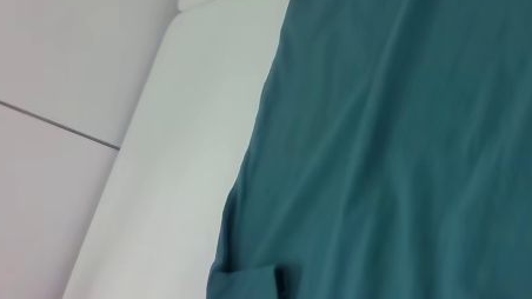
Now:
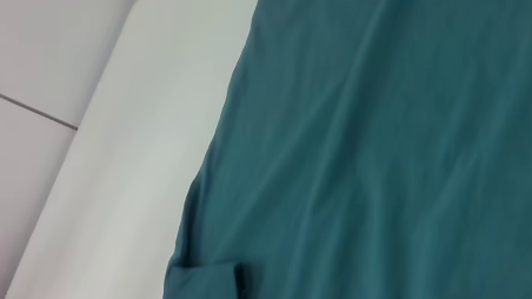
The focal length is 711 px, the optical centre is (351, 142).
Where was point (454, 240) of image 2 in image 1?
[481, 232]
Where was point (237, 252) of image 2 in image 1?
[275, 255]
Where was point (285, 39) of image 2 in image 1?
[312, 49]
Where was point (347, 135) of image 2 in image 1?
[375, 138]
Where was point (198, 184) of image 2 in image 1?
[235, 193]
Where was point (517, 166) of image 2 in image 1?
out of view
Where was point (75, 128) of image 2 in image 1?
[118, 148]
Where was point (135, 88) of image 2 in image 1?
[173, 105]
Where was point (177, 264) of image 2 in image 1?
[218, 269]
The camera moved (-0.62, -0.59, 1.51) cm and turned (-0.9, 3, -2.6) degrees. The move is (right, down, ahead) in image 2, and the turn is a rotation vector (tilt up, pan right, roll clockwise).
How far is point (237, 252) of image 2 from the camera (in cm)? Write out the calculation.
Match in image 1: (275, 255)
Lens distortion: small
Without the rotation = (275, 255) rotated by (0.9, -3, 2.6) degrees = (232, 240)
Shift in y = 240 - 252 = -12 px
Pixels from centre = 240 - 142 = 98 px
Depth = (focal length · move down - pixels from centre · move ahead) / shift = (711 · (-0.59) - 98 · 1.51) / (-12) = (-419.49 - 147.98) / (-12) = -567.47 / (-12) = 47.3 cm
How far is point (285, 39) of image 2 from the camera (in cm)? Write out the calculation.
Match in image 1: (312, 49)
Lens distortion: small
Without the rotation = (312, 49) rotated by (0.9, -3, 2.6) degrees = (279, 35)
Shift in x = 279 - 285 = -6 px, too small to triangulate
Depth by eye ≈ 55.3 cm
